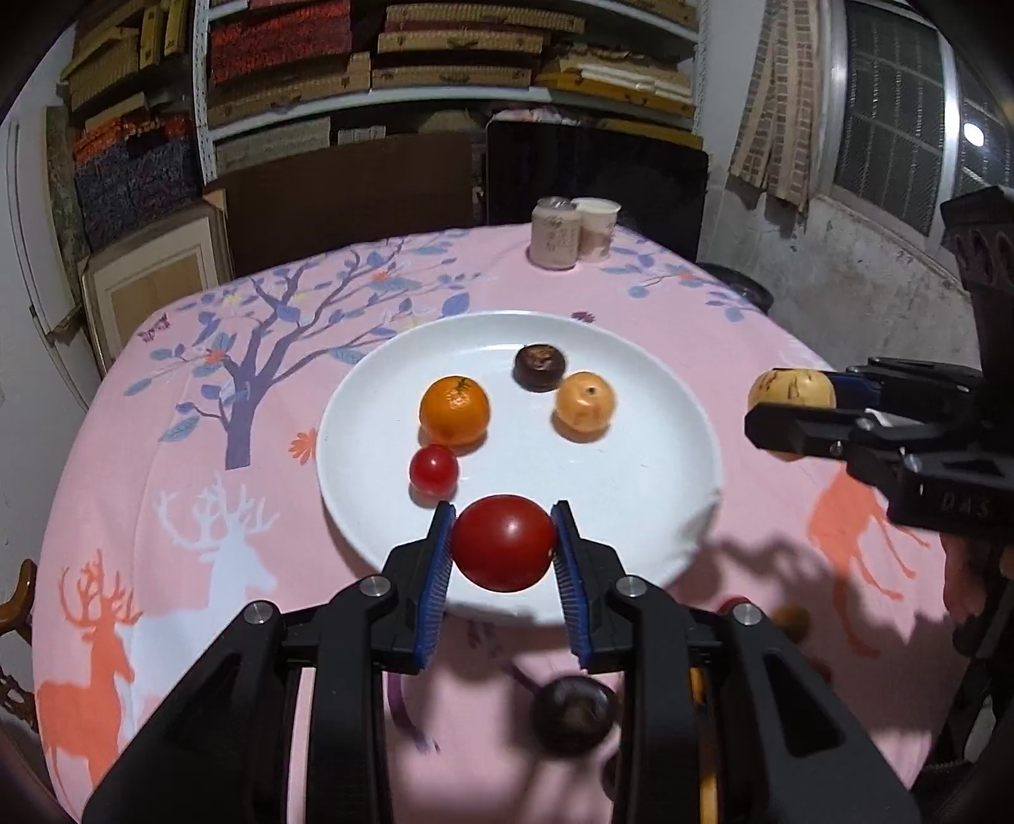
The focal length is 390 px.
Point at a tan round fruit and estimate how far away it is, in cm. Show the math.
Pixel: (586, 402)
Edge pixels: (573, 430), (597, 374)
Apparent span = √((597 − 573)² + (430 − 374)²) = 61 px
Physical span ≈ 4.2 cm
Distance from the camera = focal length × physical span ÷ apparent span = 390 × 4.2 ÷ 61 = 26.9 cm
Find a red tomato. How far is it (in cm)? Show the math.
Pixel: (501, 539)
Edge pixels: (453, 528), (551, 556)
Apparent span = √((551 − 453)² + (556 − 528)²) = 102 px
Physical span ≈ 2.8 cm
Distance from the camera = focal length × physical span ÷ apparent span = 390 × 2.8 ÷ 102 = 10.7 cm
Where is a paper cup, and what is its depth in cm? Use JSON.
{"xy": [600, 213], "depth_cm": 46.7}
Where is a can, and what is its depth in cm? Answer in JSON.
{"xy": [554, 215], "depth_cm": 44.5}
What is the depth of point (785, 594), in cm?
18.2
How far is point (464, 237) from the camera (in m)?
0.562
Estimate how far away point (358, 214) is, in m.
1.072
